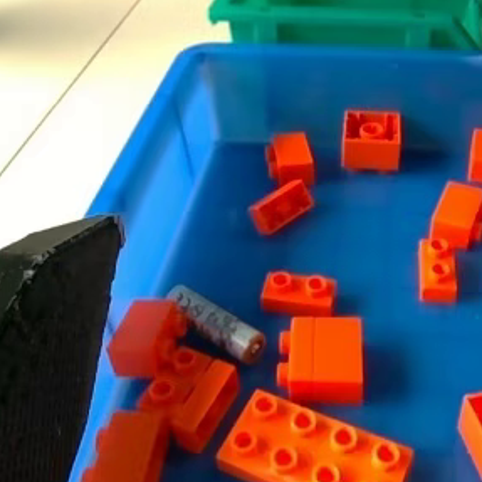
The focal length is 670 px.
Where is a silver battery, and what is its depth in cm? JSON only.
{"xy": [241, 340], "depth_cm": 24.8}
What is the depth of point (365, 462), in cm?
21.1
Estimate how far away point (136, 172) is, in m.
0.270
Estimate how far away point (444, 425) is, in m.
0.230
